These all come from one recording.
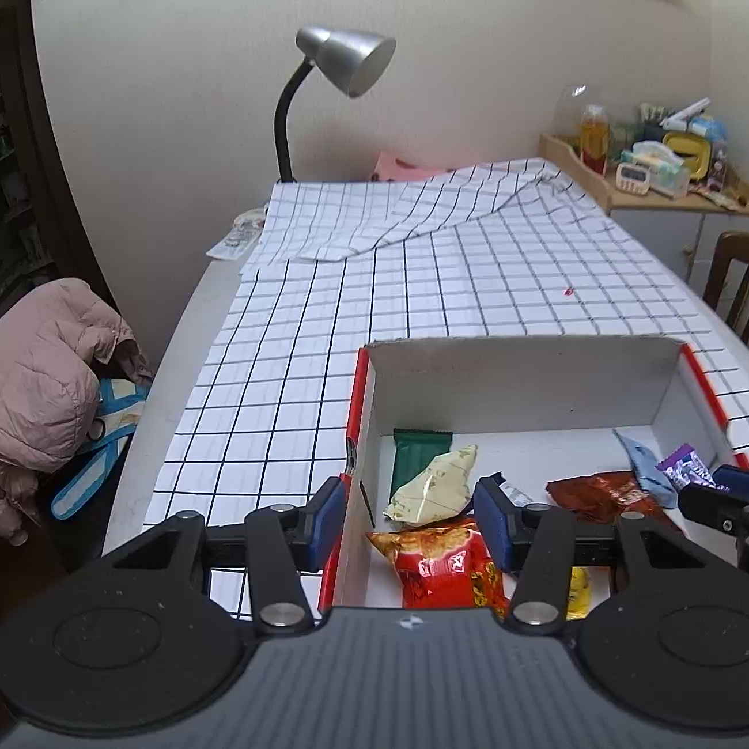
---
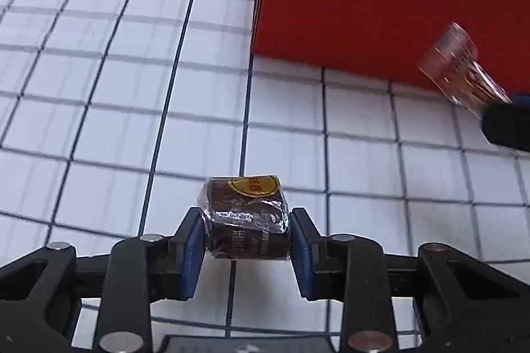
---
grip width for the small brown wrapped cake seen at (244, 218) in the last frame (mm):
28
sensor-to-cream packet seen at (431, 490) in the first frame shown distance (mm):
290
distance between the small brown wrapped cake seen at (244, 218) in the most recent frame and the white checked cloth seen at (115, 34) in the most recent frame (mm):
187
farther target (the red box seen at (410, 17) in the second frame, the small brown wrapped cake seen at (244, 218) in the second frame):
red box
